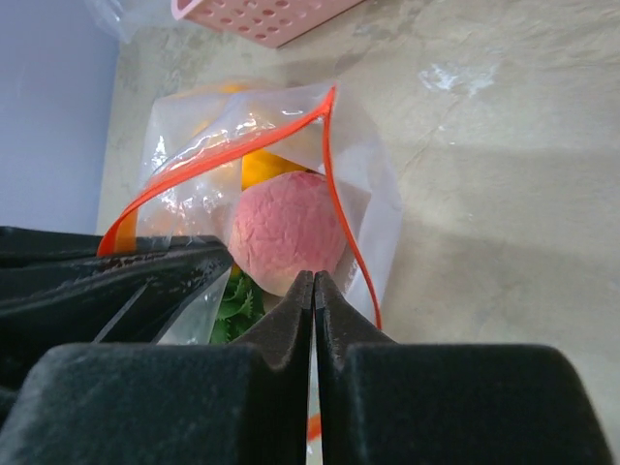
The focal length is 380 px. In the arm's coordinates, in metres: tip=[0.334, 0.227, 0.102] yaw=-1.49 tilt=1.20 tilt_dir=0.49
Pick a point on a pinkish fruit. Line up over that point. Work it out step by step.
Pinkish fruit: pixel (287, 230)
Where the gripper would land: (431, 280)
Offset right in the picture ≈ -0.053 m
Offset up in the picture ≈ 0.028 m
Picture right, in the arm's axes = (cos(yaw), sin(yaw)) = (cos(-1.49), sin(-1.49)) = (0.081, -0.997)
Picture up, in the arm's axes = (-sin(yaw), cos(yaw)) = (0.997, 0.081)
Move = offset right · picture right + offset up · picture up = -0.053 · (0.081, -0.997) + 0.028 · (0.997, 0.081) = (0.024, 0.055) m
Goal = tip + move = (0.334, 0.227) + (0.024, 0.055) = (0.358, 0.282) m
Length of the move = √(0.024² + 0.055²) = 0.060 m
Lined up already (within 0.02 m)? 0.060 ≥ 0.02, so no
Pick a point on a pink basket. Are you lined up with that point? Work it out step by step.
Pink basket: pixel (269, 23)
Where the gripper would land: (431, 280)
Offset right in the picture ≈ -0.095 m
Offset up in the picture ≈ 0.188 m
Picture right, in the arm's axes = (cos(yaw), sin(yaw)) = (cos(-1.49), sin(-1.49)) = (0.081, -0.997)
Picture up, in the arm's axes = (-sin(yaw), cos(yaw)) = (0.997, 0.081)
Move = offset right · picture right + offset up · picture up = -0.095 · (0.081, -0.997) + 0.188 · (0.997, 0.081) = (0.180, 0.110) m
Goal = tip + move = (0.334, 0.227) + (0.180, 0.110) = (0.514, 0.337) m
Length of the move = √(0.180² + 0.110²) = 0.211 m
Lined up (within 0.02 m)? 0.211 ≥ 0.02, so no
